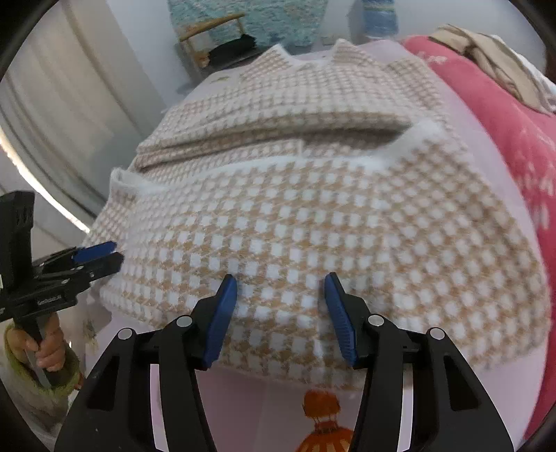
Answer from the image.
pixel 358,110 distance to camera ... 6.4in.
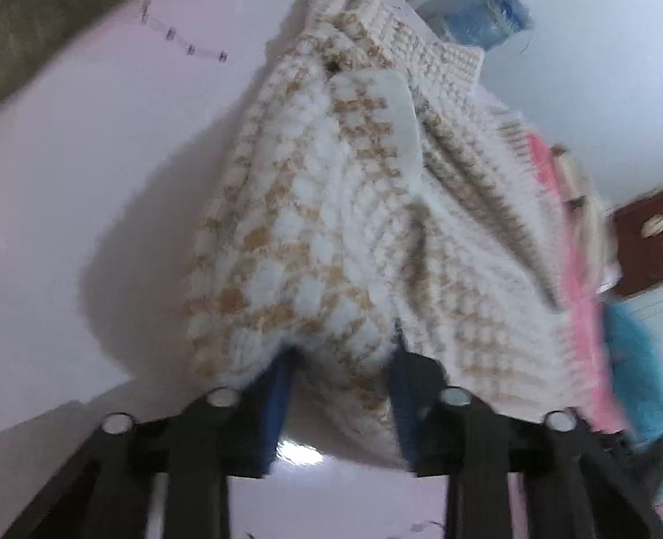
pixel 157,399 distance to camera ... 4.0in.
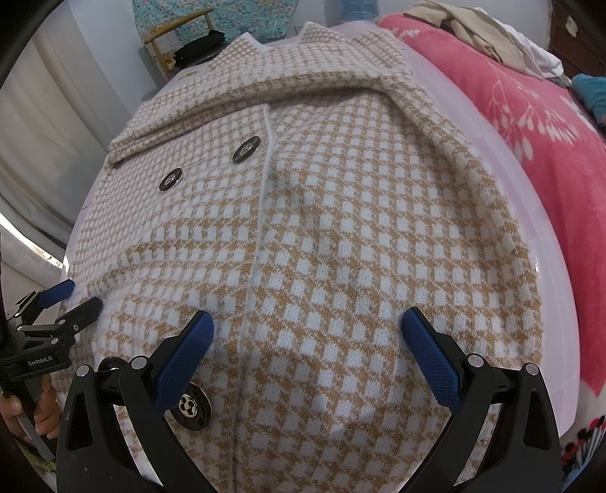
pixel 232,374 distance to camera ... 3.9in.
